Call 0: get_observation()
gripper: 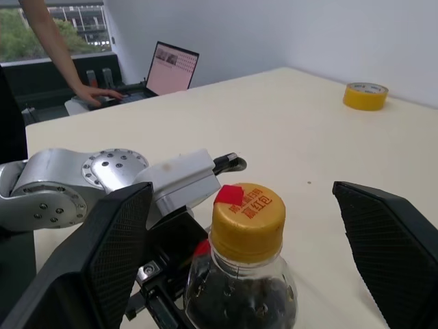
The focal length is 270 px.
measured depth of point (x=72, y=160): 21.4 cm
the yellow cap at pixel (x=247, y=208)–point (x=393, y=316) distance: 5.2 cm
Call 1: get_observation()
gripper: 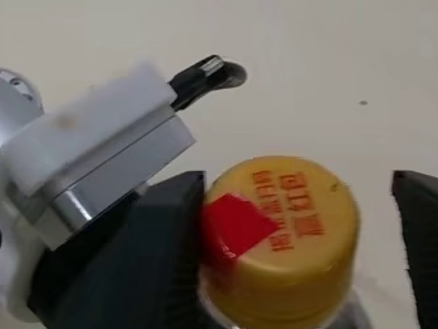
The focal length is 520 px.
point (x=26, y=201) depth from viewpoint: 13.0 cm
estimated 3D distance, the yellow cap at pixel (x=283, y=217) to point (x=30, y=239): 9.0 cm
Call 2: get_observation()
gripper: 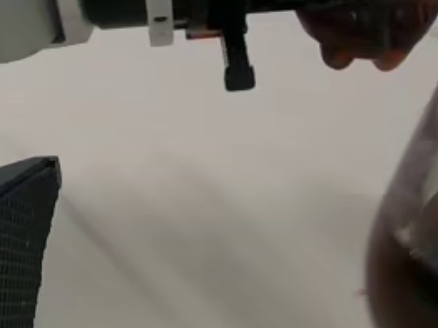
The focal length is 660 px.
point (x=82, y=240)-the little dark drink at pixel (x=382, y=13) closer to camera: The little dark drink at pixel (x=382, y=13)
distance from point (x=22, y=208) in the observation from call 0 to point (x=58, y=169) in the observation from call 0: 3.8 cm
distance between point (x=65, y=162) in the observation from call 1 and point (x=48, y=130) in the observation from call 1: 0.9 cm
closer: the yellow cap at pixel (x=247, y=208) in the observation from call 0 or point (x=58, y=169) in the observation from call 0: The yellow cap at pixel (x=247, y=208) in the observation from call 0
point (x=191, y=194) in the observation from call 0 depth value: 14.2 cm
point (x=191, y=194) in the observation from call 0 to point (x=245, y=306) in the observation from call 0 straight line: 6.0 cm
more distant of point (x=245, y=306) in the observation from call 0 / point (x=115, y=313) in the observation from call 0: Point (x=245, y=306) in the observation from call 0
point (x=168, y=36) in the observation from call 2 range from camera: 26.7 cm
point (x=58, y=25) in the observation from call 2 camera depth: 26.0 cm
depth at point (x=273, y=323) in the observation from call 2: 32.2 cm
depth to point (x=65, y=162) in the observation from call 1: 12.1 cm
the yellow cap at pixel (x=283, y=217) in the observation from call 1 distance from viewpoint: 9.1 cm
